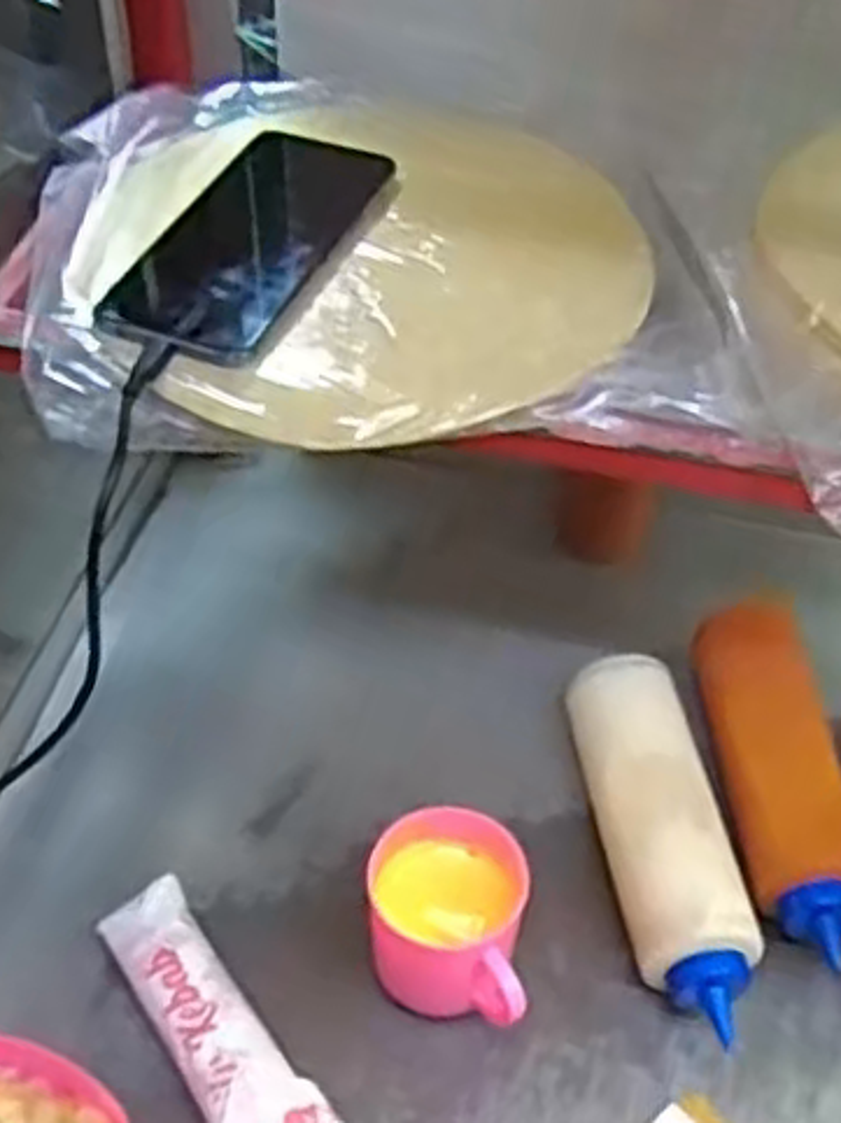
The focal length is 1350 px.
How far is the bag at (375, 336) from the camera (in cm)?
64.4
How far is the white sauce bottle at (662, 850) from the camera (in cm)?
68.8
